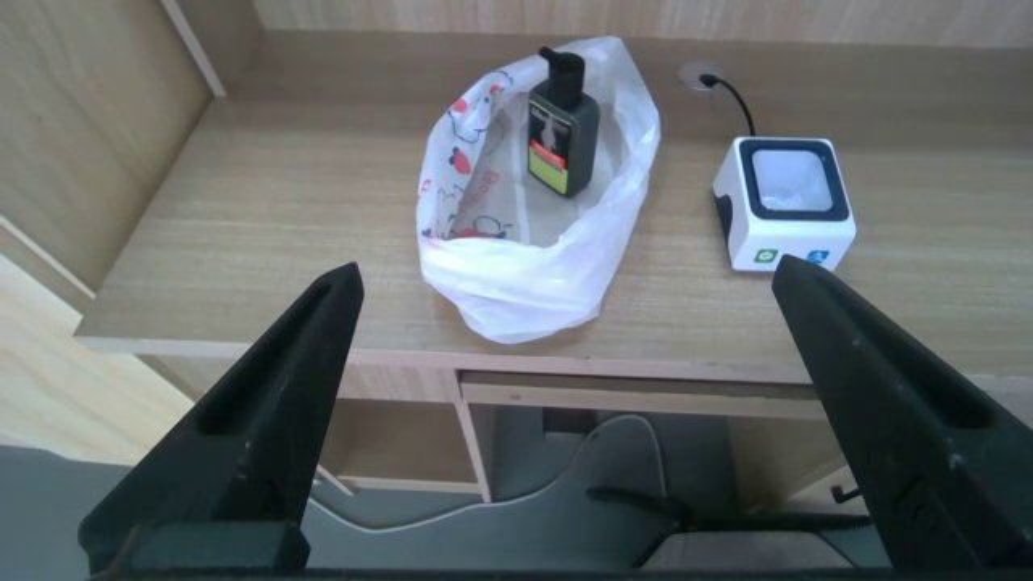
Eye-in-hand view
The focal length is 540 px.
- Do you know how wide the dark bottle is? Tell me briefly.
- Something like 6.2 centimetres.
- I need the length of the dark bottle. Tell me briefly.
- Best guess, 13.2 centimetres.
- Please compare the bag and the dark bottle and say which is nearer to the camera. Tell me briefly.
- The bag, it seems.
